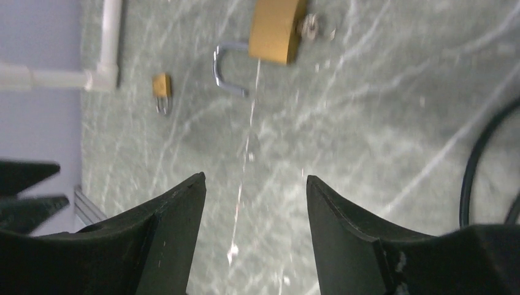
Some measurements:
Query: Would shifting the larger brass padlock at pixel column 275, row 38 a little to the right in the picture bring it closer to the small brass padlock at pixel column 161, row 81 there?
Result: No.
Query: Someone sees this photo directly on a screen. Which half, right or left, should they look at to find the small brass padlock at pixel column 161, row 81?
Result: Left.
Query: Would the small brass padlock at pixel column 161, row 81 lead if the larger brass padlock at pixel column 275, row 38 and the small brass padlock at pixel column 161, row 81 got reeled in toward the camera together?
Result: No.
